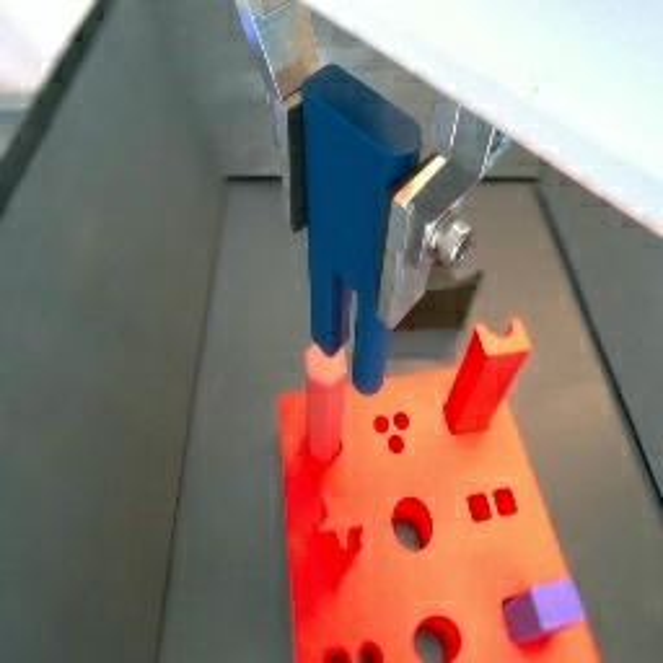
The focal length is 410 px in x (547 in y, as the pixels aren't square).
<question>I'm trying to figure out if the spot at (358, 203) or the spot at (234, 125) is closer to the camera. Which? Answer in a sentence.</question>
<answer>In the comparison between the spot at (358, 203) and the spot at (234, 125), the closer to the camera is the spot at (358, 203).</answer>
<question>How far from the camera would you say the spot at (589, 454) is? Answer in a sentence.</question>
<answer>The camera's distance to the spot at (589, 454) comes out to 43.7 cm.</answer>
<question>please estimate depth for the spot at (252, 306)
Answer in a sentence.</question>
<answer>The photo places the spot at (252, 306) at a depth of 52.0 cm.</answer>
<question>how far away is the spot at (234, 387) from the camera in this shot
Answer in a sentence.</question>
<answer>Seen from the camera, the spot at (234, 387) lies at a depth of 46.6 cm.</answer>
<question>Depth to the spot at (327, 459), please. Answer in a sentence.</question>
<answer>The camera's distance to the spot at (327, 459) comes out to 37.3 cm.</answer>
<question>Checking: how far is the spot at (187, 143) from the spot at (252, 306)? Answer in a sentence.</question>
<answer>The actual distance between the spot at (187, 143) and the spot at (252, 306) is close to 21.1 cm.</answer>
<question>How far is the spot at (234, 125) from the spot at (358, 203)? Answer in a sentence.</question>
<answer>The spot at (358, 203) lies at a distance from the spot at (234, 125) of about 55.5 cm.</answer>
